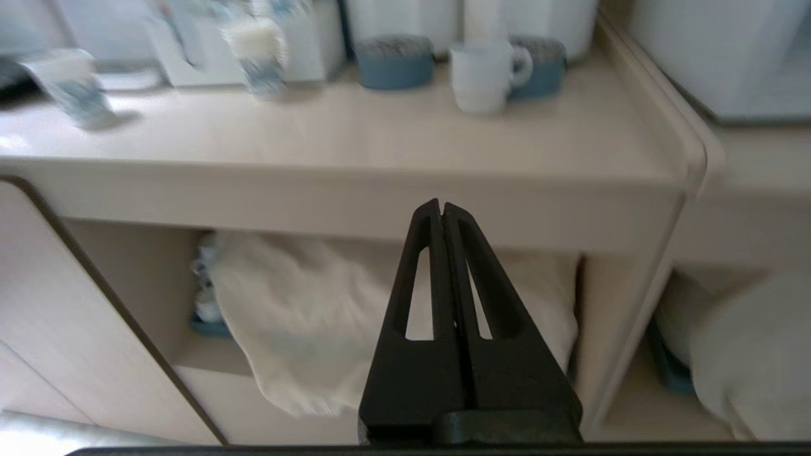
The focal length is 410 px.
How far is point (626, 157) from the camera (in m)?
0.419
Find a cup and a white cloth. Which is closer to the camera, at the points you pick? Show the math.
Cup: at (491, 64), depth ≈ 48.2 cm
White cloth: at (302, 287), depth ≈ 77.8 cm
Depths: 48.2 < 77.8
Answer: cup
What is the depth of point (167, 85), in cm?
72.2
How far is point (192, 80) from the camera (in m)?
0.683
